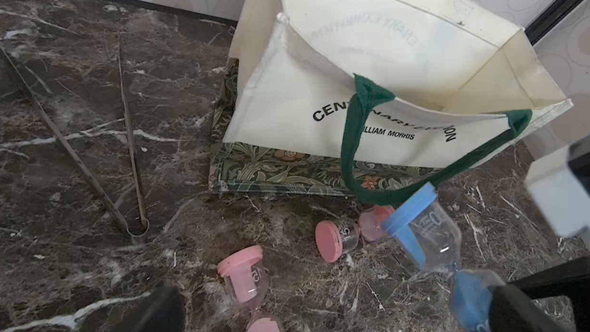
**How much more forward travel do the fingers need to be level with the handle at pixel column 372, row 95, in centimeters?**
About 15.2 centimeters.

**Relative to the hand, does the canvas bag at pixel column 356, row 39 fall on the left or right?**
Right.

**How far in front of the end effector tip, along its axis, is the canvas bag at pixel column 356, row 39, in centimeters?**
About 33.5 centimeters.

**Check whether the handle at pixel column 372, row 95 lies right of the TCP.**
Yes.

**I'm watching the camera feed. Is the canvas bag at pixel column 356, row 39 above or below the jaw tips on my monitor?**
Above.

